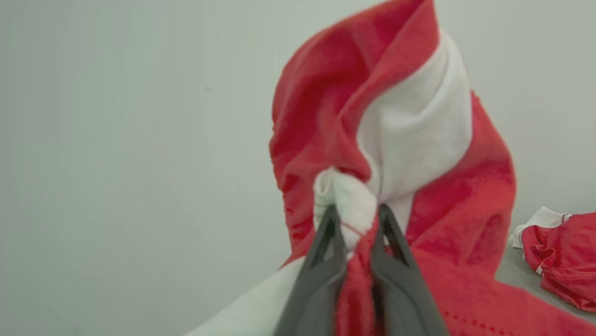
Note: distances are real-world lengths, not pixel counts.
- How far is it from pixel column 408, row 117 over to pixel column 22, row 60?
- They're about 0.593 m apart.
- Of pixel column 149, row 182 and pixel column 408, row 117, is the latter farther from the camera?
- no
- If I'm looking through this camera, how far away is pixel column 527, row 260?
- Maybe 0.543 m.
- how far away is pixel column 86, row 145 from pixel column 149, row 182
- I get 0.101 m.
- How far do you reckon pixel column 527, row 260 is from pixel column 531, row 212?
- ~0.501 m
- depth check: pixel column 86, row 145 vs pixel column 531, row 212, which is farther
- That would be pixel column 531, row 212.
